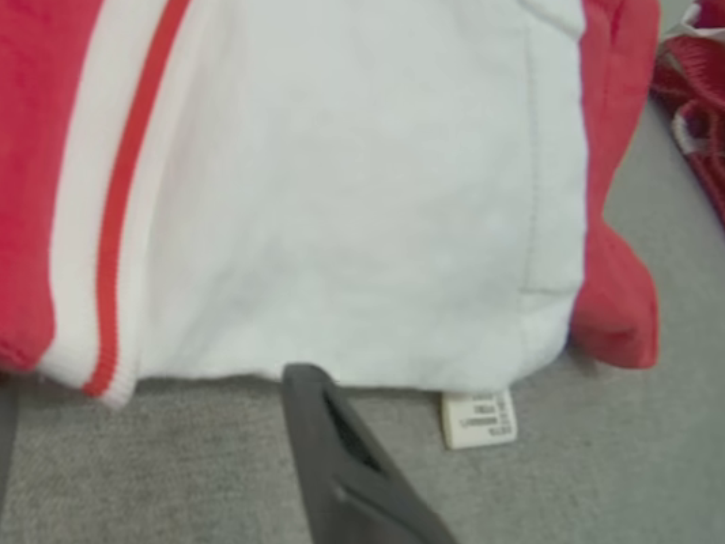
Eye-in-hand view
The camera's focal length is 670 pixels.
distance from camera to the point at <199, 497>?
10.6 centimetres.
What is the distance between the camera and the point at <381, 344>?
13.4 centimetres.
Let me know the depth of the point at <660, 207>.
32.7 centimetres.
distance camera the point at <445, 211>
13.8 centimetres.
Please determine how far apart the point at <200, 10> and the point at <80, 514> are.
8.2 centimetres.
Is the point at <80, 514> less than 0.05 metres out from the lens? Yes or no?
No.
